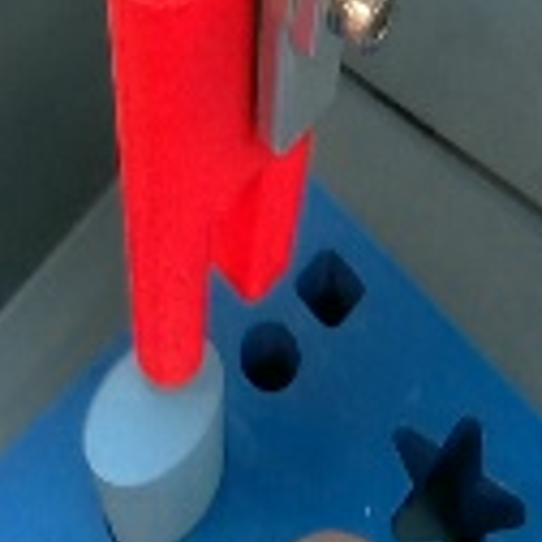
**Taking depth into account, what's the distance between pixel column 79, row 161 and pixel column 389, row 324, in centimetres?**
Approximately 16.0 centimetres.

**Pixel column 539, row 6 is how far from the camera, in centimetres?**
Approximately 33.4 centimetres.

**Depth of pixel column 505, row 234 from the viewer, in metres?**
Approximately 0.346 metres.

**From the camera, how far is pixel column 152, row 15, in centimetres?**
Approximately 11.2 centimetres.

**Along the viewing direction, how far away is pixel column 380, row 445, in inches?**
Approximately 9.6 inches.

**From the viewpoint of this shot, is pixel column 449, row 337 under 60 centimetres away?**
Yes.

